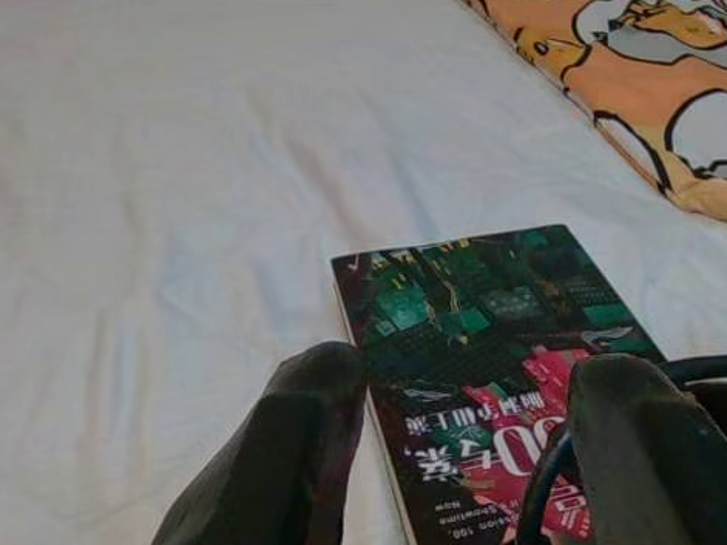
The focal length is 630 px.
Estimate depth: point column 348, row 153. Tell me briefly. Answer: Around 476 mm.
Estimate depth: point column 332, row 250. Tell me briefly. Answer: Around 382 mm.
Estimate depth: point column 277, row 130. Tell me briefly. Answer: Around 511 mm.
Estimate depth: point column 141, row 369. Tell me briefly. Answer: Around 318 mm.
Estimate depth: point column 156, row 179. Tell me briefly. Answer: Around 464 mm.
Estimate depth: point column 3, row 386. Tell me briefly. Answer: Around 317 mm.
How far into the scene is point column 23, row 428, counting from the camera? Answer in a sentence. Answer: I'd estimate 295 mm.
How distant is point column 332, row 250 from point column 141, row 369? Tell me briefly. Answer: About 126 mm.
